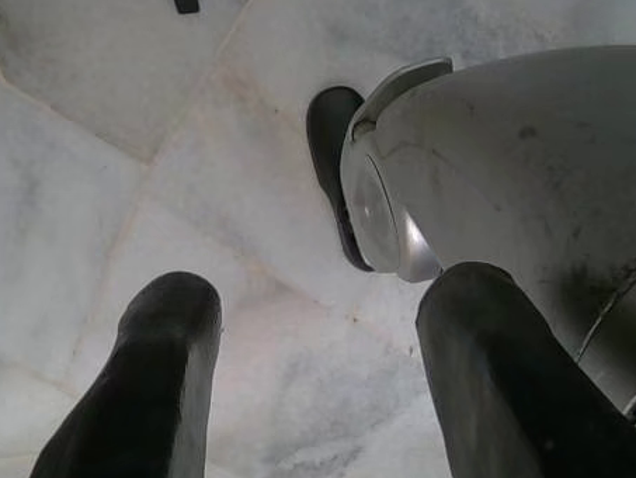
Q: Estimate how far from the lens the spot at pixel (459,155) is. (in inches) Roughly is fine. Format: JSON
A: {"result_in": 7}
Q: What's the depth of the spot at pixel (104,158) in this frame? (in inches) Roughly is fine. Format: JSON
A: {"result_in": 22}
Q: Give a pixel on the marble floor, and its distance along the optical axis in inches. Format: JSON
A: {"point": [7, 194], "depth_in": 22}
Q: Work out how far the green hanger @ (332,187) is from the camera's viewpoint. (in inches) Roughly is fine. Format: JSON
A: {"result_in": null}
